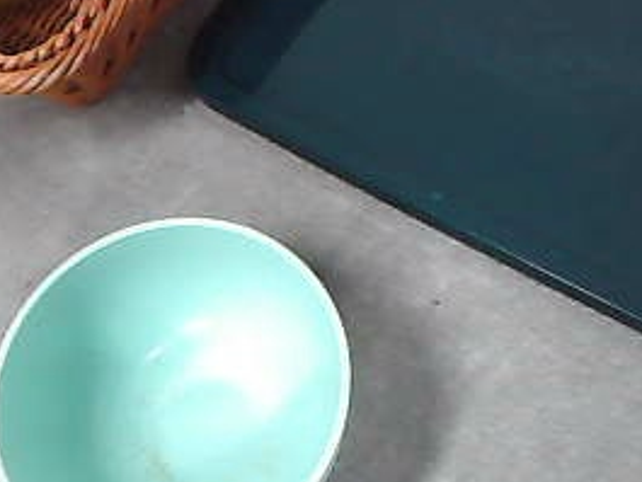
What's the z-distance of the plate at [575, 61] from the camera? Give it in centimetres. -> approximately 42.9 centimetres
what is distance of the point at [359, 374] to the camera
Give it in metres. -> approximately 0.391 metres
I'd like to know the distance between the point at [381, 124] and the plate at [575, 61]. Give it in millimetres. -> approximately 74 millimetres
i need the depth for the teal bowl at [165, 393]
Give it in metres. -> approximately 0.396 metres
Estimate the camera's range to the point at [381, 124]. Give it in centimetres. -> approximately 43.2 centimetres
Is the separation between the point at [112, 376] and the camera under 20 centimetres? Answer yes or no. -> no
